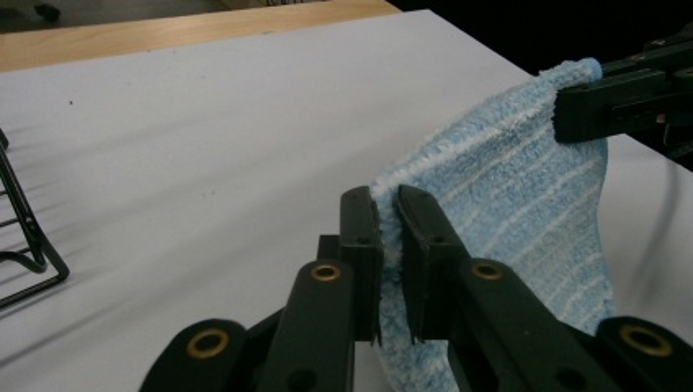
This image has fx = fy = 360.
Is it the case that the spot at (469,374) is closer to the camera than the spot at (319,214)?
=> yes
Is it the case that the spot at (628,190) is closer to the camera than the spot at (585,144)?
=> no
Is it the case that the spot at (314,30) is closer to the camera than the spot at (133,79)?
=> no
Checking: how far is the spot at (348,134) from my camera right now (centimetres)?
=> The depth is 29.8 centimeters.
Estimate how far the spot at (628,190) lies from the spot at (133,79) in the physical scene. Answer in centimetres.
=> Approximately 45.0 centimeters.
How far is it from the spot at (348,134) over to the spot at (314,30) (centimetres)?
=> Close to 18.6 centimeters.
